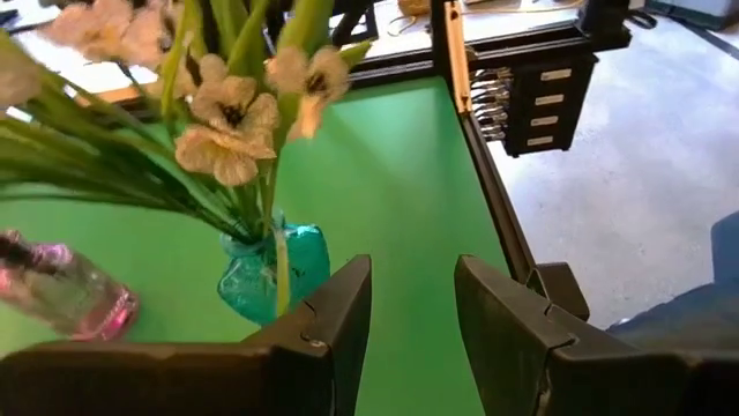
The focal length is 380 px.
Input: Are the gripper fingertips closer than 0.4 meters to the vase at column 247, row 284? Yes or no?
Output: yes
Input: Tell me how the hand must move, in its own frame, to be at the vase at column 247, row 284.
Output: left by 0.096 meters; down by 0.077 meters; forward by 0.126 meters
